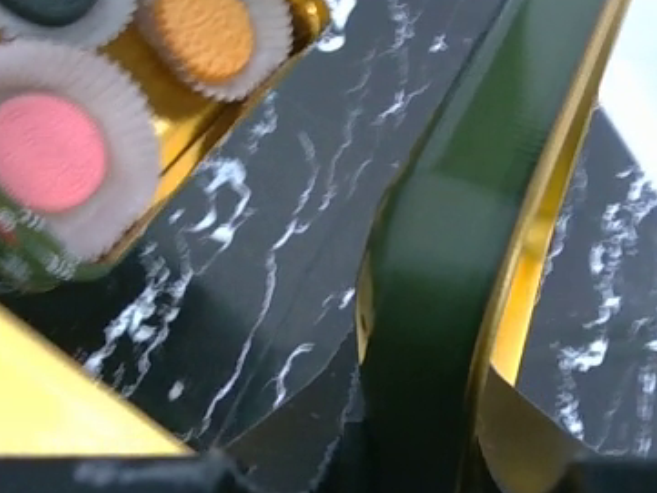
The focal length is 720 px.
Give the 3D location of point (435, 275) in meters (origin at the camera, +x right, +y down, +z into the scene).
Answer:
(0.014, 0.004, 0.091)

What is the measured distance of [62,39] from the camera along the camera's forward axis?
0.28 metres

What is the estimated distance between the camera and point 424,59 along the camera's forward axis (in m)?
0.45

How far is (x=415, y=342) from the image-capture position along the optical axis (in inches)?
3.63

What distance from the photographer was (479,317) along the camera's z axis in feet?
0.30

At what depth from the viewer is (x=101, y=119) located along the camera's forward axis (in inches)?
11.46

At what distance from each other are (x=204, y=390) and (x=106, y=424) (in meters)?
0.05

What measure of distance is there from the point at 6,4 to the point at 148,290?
0.12m

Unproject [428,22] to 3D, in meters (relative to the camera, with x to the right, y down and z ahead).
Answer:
(0.066, -0.146, 0.461)

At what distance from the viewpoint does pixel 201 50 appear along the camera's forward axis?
0.32 meters

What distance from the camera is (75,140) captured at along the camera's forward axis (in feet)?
0.93

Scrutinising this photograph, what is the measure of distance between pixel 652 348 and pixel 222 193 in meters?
0.44

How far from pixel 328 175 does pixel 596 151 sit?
30.7 cm

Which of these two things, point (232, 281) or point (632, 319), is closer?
point (232, 281)

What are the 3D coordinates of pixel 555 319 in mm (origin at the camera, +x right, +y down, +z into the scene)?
(167, 54, 508)

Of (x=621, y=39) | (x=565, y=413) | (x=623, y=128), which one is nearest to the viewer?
(x=565, y=413)

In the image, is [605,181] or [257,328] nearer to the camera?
[257,328]

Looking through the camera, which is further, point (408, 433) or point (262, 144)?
point (262, 144)

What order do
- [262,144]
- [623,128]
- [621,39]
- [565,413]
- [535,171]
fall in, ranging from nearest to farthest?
[535,171]
[262,144]
[565,413]
[621,39]
[623,128]

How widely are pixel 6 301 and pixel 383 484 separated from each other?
0.702ft

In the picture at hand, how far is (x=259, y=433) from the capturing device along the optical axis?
0.09 meters

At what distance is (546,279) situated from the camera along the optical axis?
50.6cm

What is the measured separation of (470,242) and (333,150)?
1.000 ft
